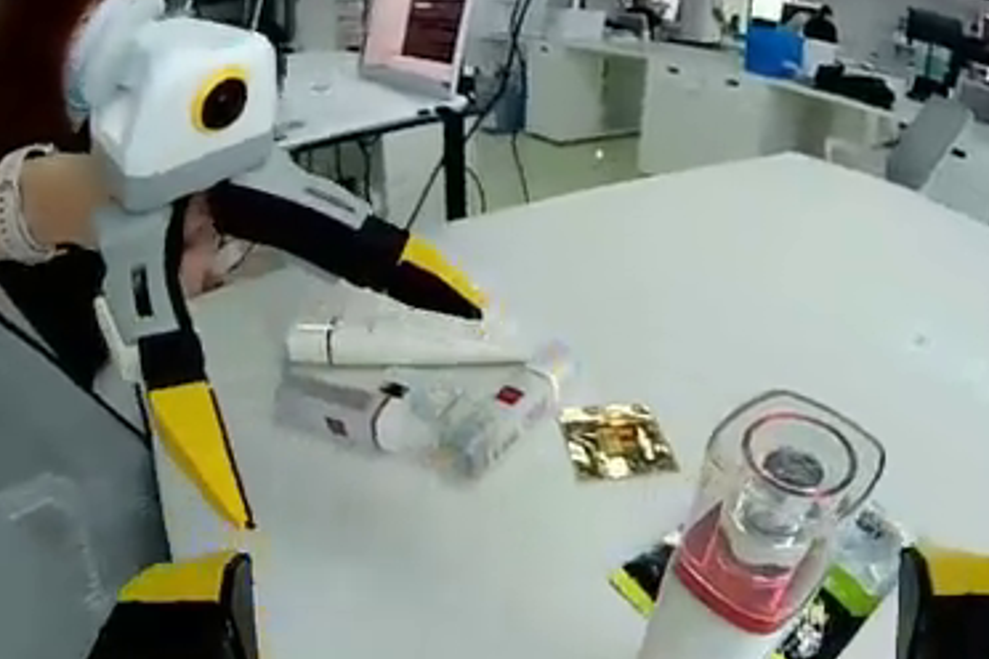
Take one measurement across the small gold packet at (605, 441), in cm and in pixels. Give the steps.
Actual size ~ 6.2 cm
Opposite edges: (568, 444), (664, 437)
Size in pixels = sqrt((664 - 568)**2 + (444 - 437)**2) = 96 px
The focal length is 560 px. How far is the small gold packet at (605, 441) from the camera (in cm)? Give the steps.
Distance = focal length * actual size / size in pixels = 560 * 6.2 / 96 = 36.2 cm
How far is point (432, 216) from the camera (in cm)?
209.7
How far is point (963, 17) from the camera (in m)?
4.125
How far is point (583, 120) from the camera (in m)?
3.750
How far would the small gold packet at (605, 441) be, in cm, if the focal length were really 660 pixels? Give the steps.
Distance = focal length * actual size / size in pixels = 660 * 6.2 / 96 = 42.6 cm
